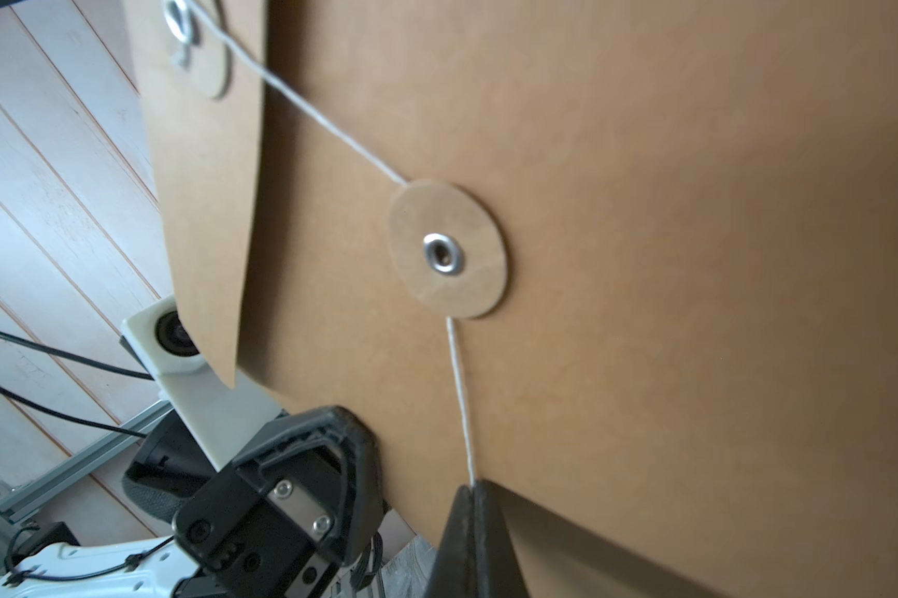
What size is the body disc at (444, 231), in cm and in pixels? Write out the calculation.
True span ≈ 2.5 cm
Edge pixels: (436, 181), (458, 317)
Apparent span = sqrt((458 - 436)^2 + (317 - 181)^2) = 138 px
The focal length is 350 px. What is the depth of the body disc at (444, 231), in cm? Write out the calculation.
Depth = focal length * true span / apparent span = 350 * 2.5 / 138 = 6.3 cm
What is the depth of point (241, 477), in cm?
14.1
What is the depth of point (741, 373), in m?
0.044
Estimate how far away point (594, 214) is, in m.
0.045
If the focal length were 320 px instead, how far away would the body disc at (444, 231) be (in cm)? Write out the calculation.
Depth = focal length * true span / apparent span = 320 * 2.5 / 138 = 5.8 cm
